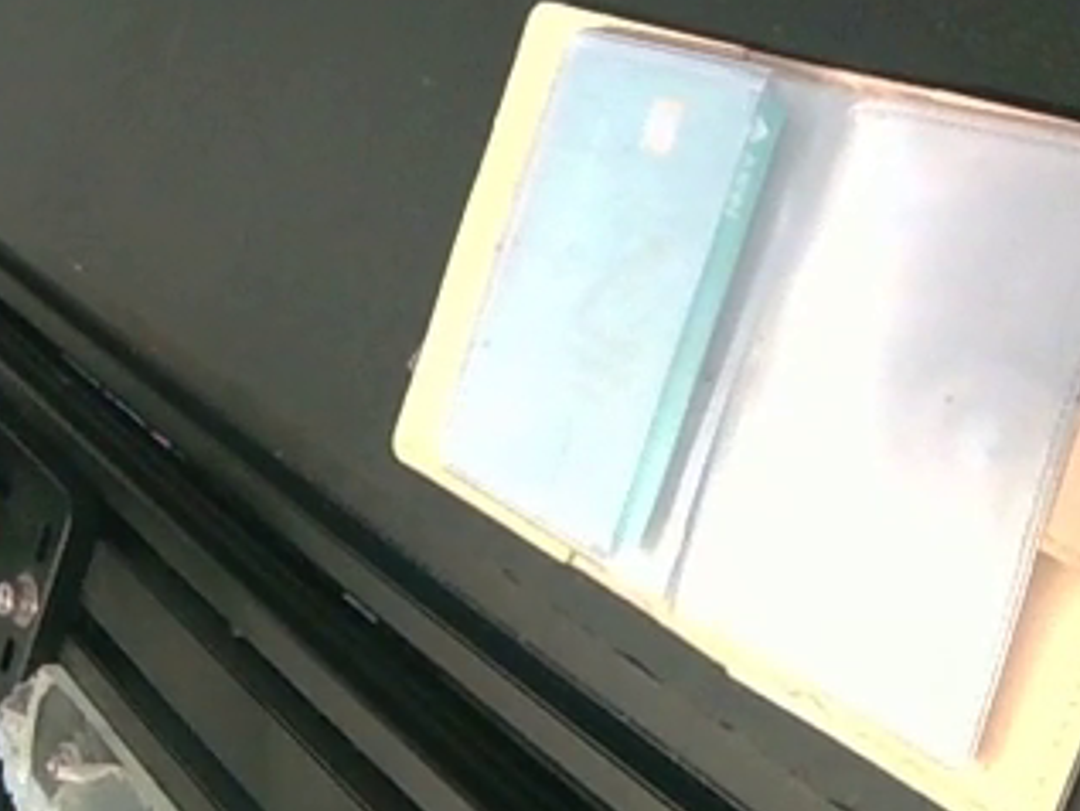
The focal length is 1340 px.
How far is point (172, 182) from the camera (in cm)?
38.8
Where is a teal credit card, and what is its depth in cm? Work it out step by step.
Pixel: (652, 151)
Edge pixels: (530, 519), (686, 50)
Size in the image = √((686 - 530)² + (519 - 50)²) = 494 px
True size ≈ 9.5 cm
Depth = focal length · true size / size in the image = 1340 · 9.5 / 494 = 25.8 cm
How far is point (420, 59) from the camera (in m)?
0.321
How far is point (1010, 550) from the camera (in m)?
0.193
